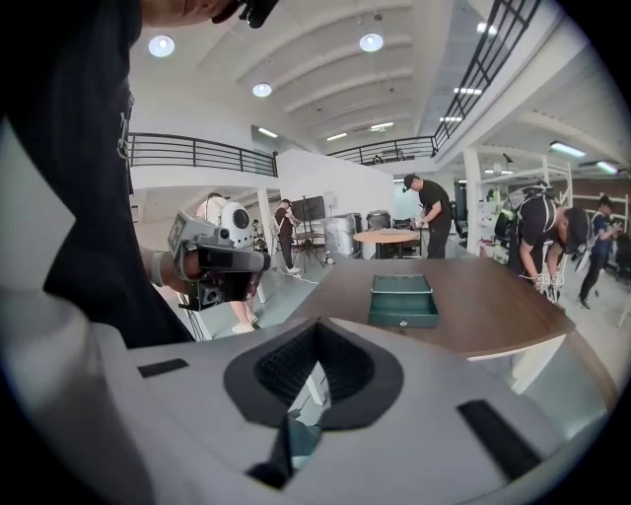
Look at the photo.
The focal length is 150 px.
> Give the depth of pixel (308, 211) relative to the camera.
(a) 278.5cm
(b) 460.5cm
b
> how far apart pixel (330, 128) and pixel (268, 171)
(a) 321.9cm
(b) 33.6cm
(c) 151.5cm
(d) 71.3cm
a
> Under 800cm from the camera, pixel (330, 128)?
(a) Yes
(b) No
a
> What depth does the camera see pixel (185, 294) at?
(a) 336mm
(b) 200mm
b
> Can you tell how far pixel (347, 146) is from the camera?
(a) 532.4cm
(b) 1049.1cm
a
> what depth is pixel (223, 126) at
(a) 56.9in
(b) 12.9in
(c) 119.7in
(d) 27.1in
c
